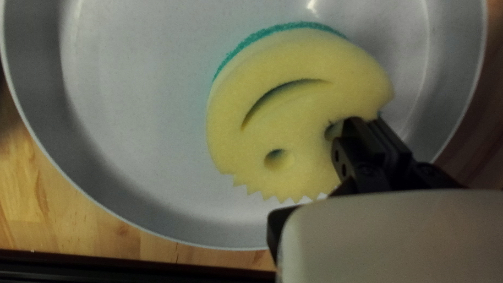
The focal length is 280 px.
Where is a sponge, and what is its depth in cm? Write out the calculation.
Position in the image: (299, 81)
Endpoints: (242, 184), (337, 32)
Apparent size = √((337 - 242)² + (184 - 32)²) = 179 px
True size ≈ 9.6 cm
Depth = focal length × true size / apparent size = 280 × 9.6 / 179 = 15.0 cm
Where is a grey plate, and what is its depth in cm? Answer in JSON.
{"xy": [112, 61], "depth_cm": 15.9}
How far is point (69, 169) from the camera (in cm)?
17.4
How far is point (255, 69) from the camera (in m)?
0.130
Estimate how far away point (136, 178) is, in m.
0.204
